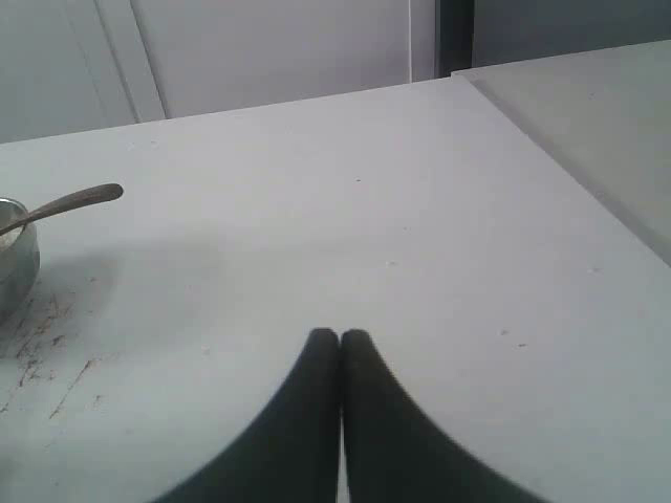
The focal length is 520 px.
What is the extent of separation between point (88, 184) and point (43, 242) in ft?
0.349

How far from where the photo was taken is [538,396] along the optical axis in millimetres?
289

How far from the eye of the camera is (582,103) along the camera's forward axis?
24.52 inches

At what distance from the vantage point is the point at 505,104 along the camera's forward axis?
649 millimetres

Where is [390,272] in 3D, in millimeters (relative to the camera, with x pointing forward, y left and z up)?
(394, -43, -35)

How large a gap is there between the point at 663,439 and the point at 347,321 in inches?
7.32

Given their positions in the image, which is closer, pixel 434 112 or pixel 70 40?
pixel 434 112

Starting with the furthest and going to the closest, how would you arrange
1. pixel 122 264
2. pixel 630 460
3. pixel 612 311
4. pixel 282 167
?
pixel 282 167
pixel 122 264
pixel 612 311
pixel 630 460

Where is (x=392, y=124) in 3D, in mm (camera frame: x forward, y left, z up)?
(632, -71, 127)

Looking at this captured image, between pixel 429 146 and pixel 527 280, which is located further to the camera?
pixel 429 146

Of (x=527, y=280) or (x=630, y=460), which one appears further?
(x=527, y=280)

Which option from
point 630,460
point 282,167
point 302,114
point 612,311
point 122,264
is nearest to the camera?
point 630,460

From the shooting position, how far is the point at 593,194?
0.452 metres

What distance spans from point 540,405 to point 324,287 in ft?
0.549

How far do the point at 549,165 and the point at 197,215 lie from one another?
0.342 meters

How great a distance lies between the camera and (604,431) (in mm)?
268

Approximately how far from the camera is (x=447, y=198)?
1.552 ft

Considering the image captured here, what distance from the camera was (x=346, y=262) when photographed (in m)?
0.411

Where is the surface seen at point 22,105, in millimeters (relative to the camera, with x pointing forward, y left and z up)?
(844, 504, 198)

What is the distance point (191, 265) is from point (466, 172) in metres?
0.274

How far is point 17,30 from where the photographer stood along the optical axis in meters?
0.786

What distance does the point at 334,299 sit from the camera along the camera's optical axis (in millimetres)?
377

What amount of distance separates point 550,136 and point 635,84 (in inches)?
7.60
